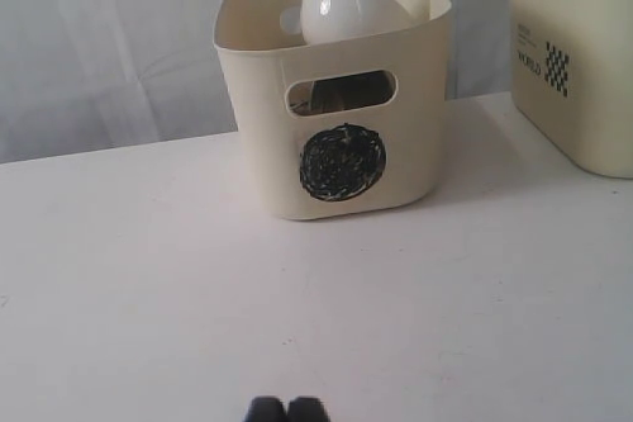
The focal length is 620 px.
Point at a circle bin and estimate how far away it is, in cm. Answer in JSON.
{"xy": [339, 119], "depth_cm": 45.0}
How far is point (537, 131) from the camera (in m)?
0.595
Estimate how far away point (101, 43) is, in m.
0.720
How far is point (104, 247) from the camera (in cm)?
53.3
